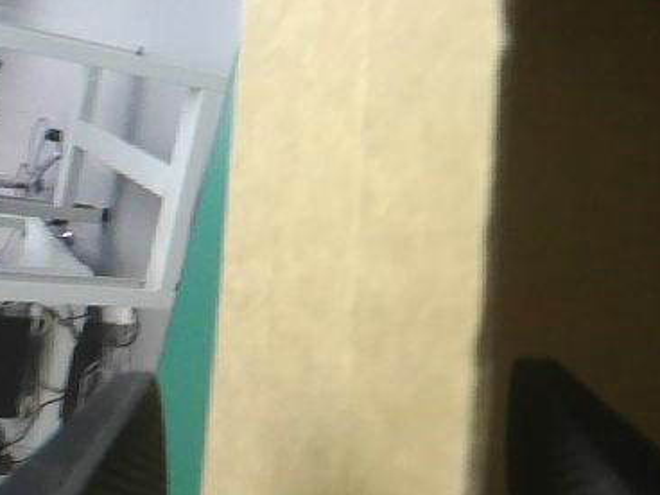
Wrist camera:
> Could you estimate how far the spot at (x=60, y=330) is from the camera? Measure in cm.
267.5
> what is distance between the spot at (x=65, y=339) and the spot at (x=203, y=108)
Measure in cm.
87.7
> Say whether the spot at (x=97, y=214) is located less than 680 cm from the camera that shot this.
yes
